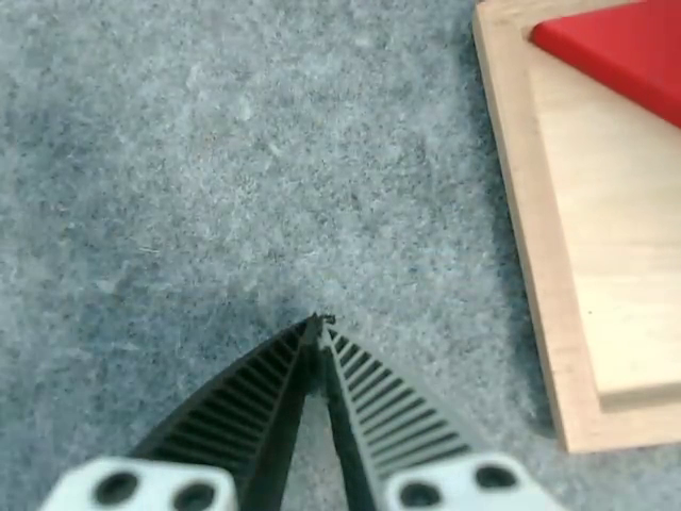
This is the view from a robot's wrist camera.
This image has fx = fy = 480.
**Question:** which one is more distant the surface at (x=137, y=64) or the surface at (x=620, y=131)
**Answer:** That would be the surface at (x=137, y=64).

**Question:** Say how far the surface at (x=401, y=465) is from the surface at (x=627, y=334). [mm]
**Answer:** About 81mm apart.

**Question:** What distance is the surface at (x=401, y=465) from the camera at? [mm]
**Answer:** 74mm from the camera.

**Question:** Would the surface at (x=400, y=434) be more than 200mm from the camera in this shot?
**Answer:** No

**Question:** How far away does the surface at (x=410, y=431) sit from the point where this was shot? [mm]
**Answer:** Maybe 82mm.

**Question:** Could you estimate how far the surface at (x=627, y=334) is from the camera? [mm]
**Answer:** Estimated at 123mm.

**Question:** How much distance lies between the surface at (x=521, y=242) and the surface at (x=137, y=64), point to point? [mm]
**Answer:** Best guess: 126mm.

